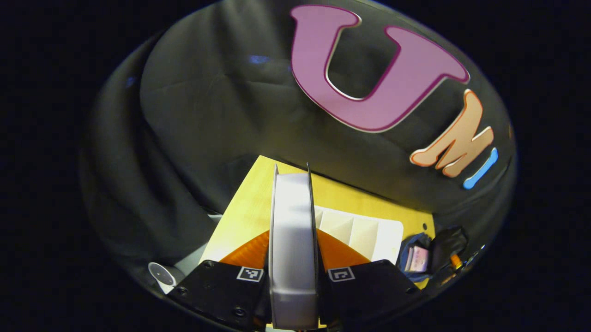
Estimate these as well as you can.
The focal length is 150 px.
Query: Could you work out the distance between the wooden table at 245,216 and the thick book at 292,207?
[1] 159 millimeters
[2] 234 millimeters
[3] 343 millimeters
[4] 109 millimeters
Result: [3] 343 millimeters
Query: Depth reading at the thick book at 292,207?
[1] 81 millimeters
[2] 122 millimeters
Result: [2] 122 millimeters
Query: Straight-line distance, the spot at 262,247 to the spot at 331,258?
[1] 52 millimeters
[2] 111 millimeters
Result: [1] 52 millimeters
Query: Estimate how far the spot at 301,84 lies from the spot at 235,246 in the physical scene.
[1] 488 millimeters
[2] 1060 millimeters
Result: [1] 488 millimeters
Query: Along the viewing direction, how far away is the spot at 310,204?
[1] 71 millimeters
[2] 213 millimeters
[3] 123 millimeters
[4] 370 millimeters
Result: [3] 123 millimeters
